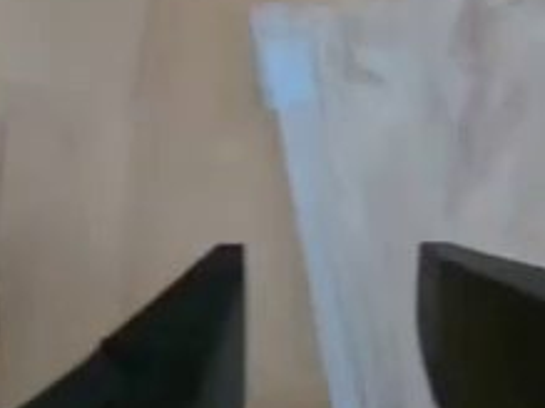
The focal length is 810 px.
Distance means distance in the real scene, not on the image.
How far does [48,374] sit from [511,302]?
10.0 cm

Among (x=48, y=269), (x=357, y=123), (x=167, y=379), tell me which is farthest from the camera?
(x=357, y=123)

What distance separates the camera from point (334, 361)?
17.2 centimetres

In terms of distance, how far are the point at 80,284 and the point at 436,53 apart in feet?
0.31

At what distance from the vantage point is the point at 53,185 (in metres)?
0.16

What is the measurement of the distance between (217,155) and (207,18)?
30 millimetres

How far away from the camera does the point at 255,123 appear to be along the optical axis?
0.561ft

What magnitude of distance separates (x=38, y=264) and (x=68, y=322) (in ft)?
0.04

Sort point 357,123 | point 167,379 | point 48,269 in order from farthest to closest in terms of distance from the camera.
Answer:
1. point 357,123
2. point 48,269
3. point 167,379

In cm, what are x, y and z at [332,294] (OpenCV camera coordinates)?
(1.2, 1.9, 17.3)

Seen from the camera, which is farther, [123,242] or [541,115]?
[541,115]

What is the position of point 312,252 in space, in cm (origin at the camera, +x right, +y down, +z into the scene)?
(0.8, 1.0, 17.2)

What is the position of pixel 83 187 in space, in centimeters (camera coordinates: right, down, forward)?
(-3.8, -0.3, 15.9)

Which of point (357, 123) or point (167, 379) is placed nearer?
point (167, 379)

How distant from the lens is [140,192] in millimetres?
163

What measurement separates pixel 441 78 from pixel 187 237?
70 millimetres

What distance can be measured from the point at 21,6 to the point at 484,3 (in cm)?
10.7

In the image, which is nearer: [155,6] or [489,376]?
[489,376]

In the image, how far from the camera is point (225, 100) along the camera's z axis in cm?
16.9

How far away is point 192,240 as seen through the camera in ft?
0.54

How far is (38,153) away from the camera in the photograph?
0.16m

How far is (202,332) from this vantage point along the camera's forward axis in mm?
78

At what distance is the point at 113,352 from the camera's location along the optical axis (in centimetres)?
7.4
